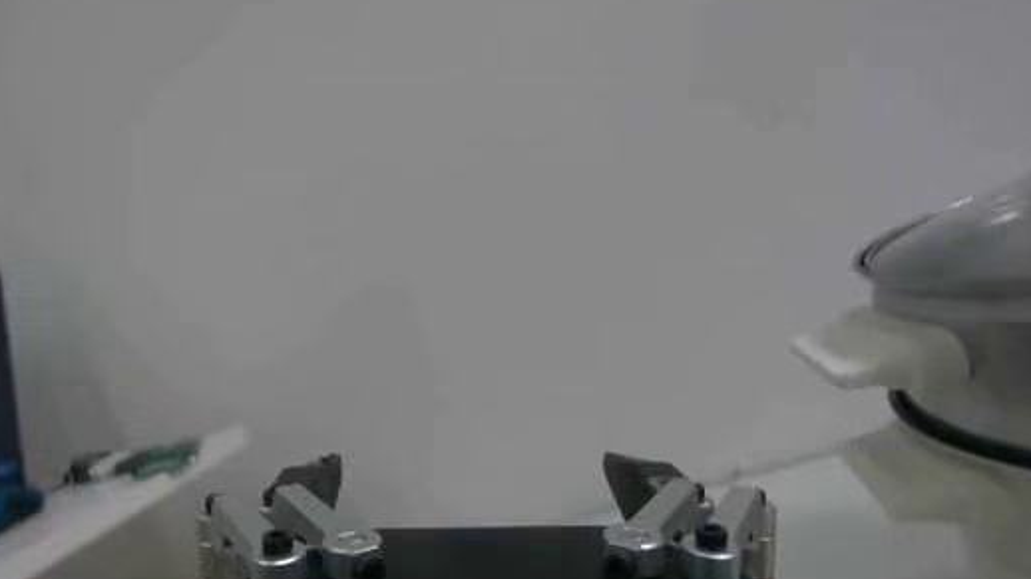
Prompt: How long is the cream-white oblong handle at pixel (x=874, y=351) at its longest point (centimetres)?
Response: Approximately 7.6cm.

